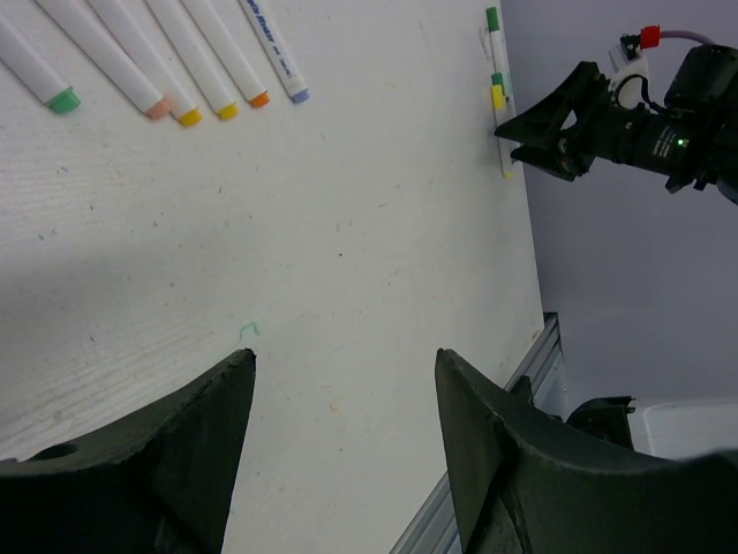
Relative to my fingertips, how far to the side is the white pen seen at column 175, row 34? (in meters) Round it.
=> 0.09 meters left
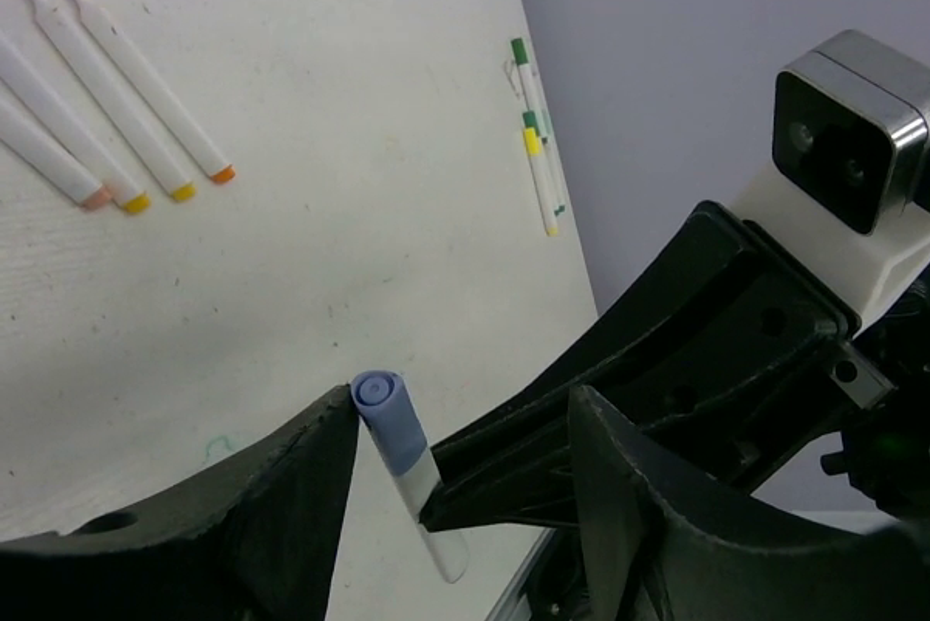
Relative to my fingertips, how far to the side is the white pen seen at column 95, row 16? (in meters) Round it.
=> 0.17 meters left
